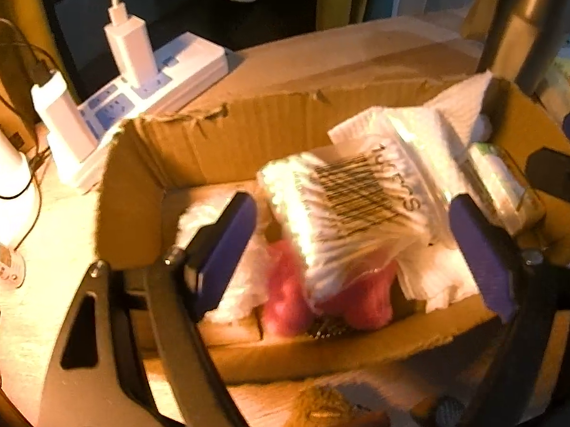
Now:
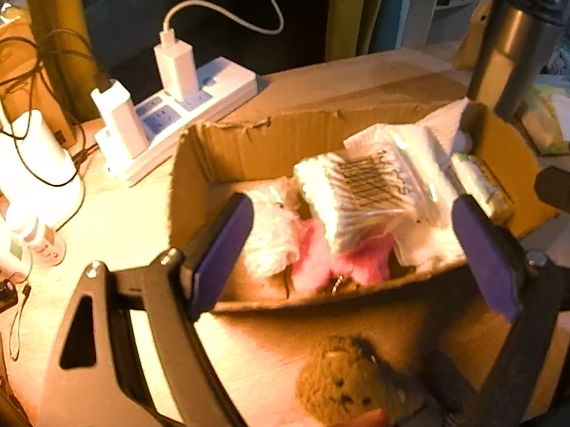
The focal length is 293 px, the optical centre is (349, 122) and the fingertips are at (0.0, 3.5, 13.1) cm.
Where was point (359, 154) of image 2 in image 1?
[350, 151]
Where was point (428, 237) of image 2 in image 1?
[441, 258]
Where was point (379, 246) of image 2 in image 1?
[378, 278]
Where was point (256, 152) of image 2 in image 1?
[214, 149]
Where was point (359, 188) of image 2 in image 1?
[348, 205]
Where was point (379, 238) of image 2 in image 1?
[377, 271]
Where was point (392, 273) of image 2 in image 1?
[396, 314]
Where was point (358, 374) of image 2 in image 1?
out of view
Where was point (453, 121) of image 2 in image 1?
[473, 102]
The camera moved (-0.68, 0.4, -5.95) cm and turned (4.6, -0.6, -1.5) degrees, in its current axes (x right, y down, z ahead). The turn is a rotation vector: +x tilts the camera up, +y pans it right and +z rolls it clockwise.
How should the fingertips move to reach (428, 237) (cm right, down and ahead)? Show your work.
Same point in image 1: (441, 258)
Lens distortion: too large to triangulate
Estimated depth ≈ 18.6 cm
Right of the camera ≈ 5.4 cm
Down from the camera ≈ 7.9 cm
Offset = (right, down, depth) - fingertips = (5.4, 7.9, 18.6) - (0.0, 3.5, 13.1) = (5.4, 4.4, 5.5) cm
Is that point where the fingertips would close? no
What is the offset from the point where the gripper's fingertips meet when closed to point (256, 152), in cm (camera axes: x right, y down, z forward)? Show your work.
Same point in image 1: (214, 149)
Lens distortion: too large to triangulate
Estimated depth ≈ 21.9 cm
Right of the camera ≈ -7.2 cm
Down from the camera ≈ 2.4 cm
Offset = (right, down, depth) - fingertips = (-7.2, 2.4, 21.9) - (0.0, 3.5, 13.1) = (-7.2, -1.1, 8.8) cm
Is that point where the fingertips would close? no
